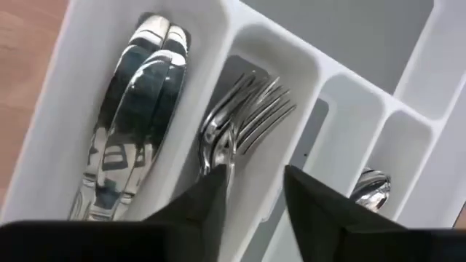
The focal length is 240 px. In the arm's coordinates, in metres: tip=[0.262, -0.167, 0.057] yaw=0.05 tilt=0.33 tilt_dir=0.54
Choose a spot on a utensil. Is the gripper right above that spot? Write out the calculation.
Utensil: at (371, 192)
Spot straight below the gripper: (234, 151)
Error right in the picture ≈ 0.111 m
Error up in the picture ≈ -0.043 m
Picture right, in the arm's axes = (cos(yaw), sin(yaw)) = (cos(0.05), sin(0.05)) = (0.999, 0.050)
Picture up, in the arm's axes = (-sin(yaw), cos(yaw)) = (-0.050, 0.999)
Move = error right × picture right + error up × picture up = 0.111 × (0.999, 0.050) + (-0.043) × (-0.050, 0.999) = (0.113, -0.037) m
Target = tip + move = (0.262, -0.167) + (0.113, -0.037) = (0.375, -0.204) m
Length of the move = √(0.113² + (-0.037)²) = 0.119 m
Lined up (within 0.02 m)? 0.119 ≥ 0.02, so no
